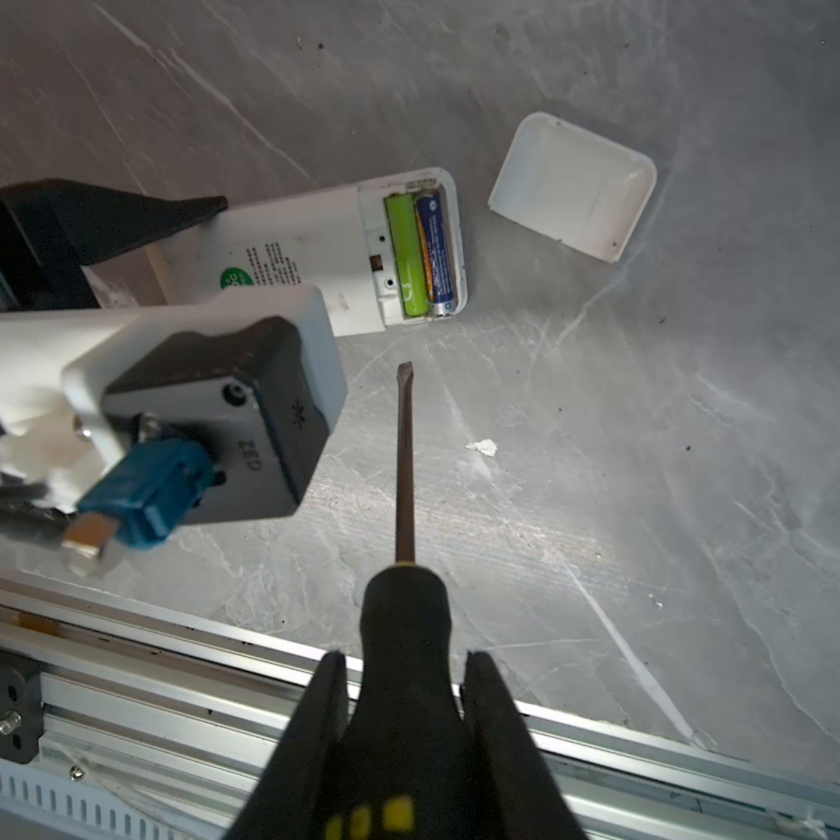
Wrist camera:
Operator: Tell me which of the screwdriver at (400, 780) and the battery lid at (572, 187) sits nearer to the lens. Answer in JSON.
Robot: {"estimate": "screwdriver"}
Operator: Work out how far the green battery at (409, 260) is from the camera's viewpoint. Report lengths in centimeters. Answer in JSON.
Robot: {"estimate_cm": 18.3}
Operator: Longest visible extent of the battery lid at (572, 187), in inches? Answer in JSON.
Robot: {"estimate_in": 2.2}
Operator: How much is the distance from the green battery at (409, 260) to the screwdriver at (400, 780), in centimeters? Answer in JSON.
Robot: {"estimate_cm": 15.6}
